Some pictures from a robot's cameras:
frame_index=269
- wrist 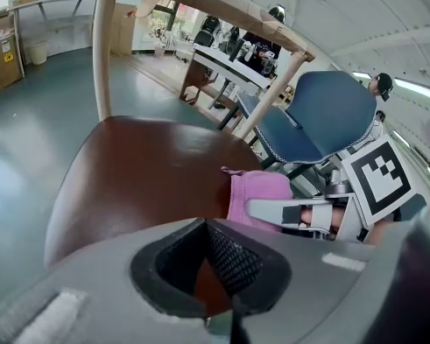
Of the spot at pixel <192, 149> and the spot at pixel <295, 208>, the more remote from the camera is the spot at pixel <192, 149>.
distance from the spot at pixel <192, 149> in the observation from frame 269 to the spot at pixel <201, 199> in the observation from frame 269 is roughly 99 mm
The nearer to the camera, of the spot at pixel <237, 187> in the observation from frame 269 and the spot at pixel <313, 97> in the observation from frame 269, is the spot at pixel <237, 187> in the observation from frame 269.
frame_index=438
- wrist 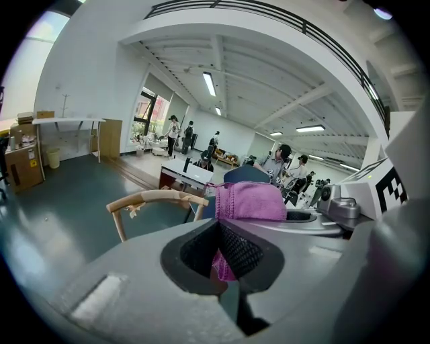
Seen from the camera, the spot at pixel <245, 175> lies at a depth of 869 mm.
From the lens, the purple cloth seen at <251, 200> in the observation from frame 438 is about 107 mm away.
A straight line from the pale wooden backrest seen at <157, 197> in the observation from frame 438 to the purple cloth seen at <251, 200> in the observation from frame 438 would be 358 mm long.
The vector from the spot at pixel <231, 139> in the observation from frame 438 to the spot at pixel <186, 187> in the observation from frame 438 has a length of 4177 mm.
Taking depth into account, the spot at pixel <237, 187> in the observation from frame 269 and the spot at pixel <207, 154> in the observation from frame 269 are 96 mm apart.
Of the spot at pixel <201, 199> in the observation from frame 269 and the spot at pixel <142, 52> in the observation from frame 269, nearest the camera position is the spot at pixel <201, 199> in the observation from frame 269.
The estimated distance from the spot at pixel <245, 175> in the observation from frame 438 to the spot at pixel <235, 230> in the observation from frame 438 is 824 mm.
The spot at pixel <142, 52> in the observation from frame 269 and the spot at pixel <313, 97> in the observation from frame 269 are 3153 mm apart.
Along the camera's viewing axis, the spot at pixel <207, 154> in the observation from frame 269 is 256 mm out.
